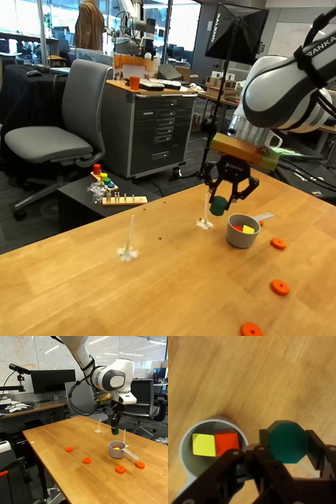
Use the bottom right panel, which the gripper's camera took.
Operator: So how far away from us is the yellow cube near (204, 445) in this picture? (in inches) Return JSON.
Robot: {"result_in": 9.1}
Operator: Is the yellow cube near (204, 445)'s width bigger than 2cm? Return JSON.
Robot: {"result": true}
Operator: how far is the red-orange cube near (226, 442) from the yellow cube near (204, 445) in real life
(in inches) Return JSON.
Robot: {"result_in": 1.2}
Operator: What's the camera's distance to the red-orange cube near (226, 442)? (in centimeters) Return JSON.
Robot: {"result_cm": 23.7}
